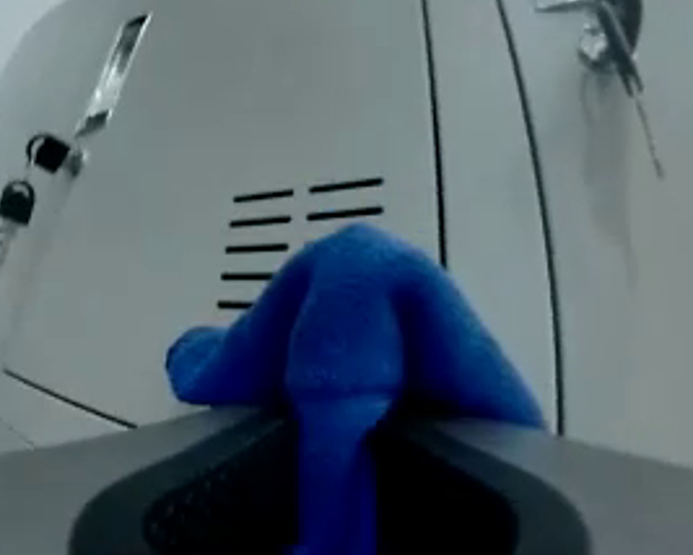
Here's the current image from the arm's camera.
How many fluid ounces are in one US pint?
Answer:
16 fluid ounces
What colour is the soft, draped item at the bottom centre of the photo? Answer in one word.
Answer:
Blue
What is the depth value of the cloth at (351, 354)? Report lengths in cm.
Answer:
Around 9.5 centimeters.
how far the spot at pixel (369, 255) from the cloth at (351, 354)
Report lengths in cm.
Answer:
Around 2.4 centimeters.
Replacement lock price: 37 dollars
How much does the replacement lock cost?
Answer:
The replacement lock costs 37 dollars.
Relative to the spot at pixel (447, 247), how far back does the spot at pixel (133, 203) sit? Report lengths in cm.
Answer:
Around 6.3 centimeters.
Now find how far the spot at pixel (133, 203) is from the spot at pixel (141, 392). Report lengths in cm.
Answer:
Around 9.5 centimeters.
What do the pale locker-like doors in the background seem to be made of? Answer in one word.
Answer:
Metal
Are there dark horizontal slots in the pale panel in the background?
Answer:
Yes, the panel has several dark horizontal slots.
